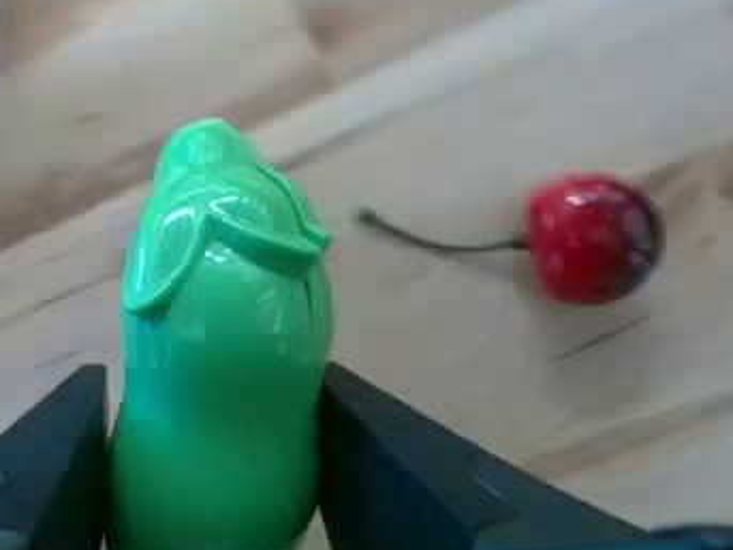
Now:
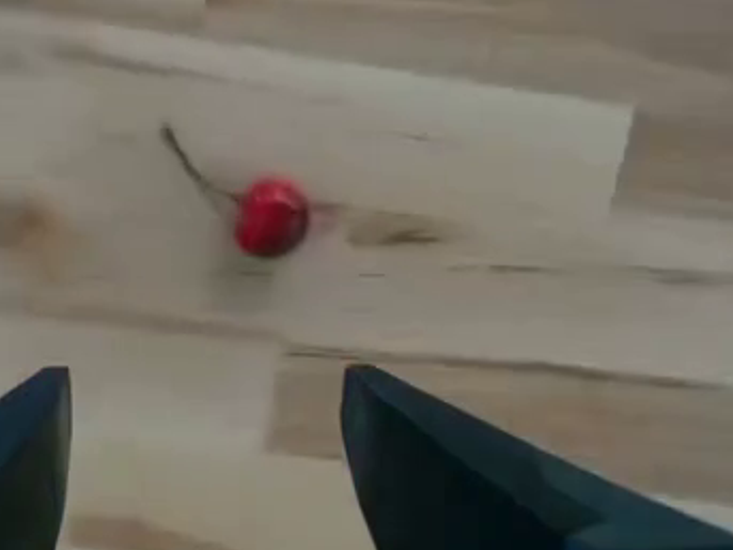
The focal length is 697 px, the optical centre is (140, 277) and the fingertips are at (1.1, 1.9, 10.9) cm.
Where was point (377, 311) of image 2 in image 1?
out of view
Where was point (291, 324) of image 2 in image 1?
[729, 377]
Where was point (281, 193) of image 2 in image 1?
[580, 192]
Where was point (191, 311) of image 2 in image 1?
[552, 436]
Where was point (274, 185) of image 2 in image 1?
[561, 189]
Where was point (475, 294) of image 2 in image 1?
out of view
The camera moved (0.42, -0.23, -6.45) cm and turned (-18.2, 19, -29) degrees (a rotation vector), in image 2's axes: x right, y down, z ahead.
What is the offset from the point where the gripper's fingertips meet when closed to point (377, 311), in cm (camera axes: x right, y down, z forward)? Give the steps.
Match in image 1: out of view, so can't triangulate
Depth ~ 23.1 cm
Right of the camera = (x - centre x) * depth / focal length = (377 - 140) * 23.1 / 697 = 7.9 cm
Down from the camera = (y - centre y) * depth / focal length = (311 - 277) * 23.1 / 697 = 1.1 cm
Offset = (right, down, depth) - fingertips = (7.9, 1.1, 23.1) - (1.1, 1.9, 10.9) = (6.8, -0.8, 12.2) cm
Would closing now pinch that exact spot? no
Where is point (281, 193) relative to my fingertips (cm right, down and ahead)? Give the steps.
Match in image 1: (580, 192)
Lens distortion: small
With the camera's turn undone = (580, 192) rotated by (18.2, -19, 29) degrees = (361, 144)
Disparity in x = 361 - 281 = 80 px
Pixels from centre = 361 - 140 = 221 px
Depth = (focal length * move right - pixels from centre * move ahead) / disparity = (697 * 0.42 - 221 * (-6.45)) / 80 = (292.74 - (-1425.45)) / 80 = 1718.19 / 80 = 21.5 cm
Right of the camera = (x - centre x) * depth / focal length = (281 - 140) * 21.5 / 697 = 4.3 cm
Down from the camera = (y - centre y) * depth / focal length = (193 - 277) * 21.5 / 697 = -2.6 cm
Offset = (right, down, depth) - fingertips = (4.3, -2.6, 21.5) - (1.1, 1.9, 10.9) = (3.2, -4.5, 10.6) cm
Would closing now pinch that exact spot? no
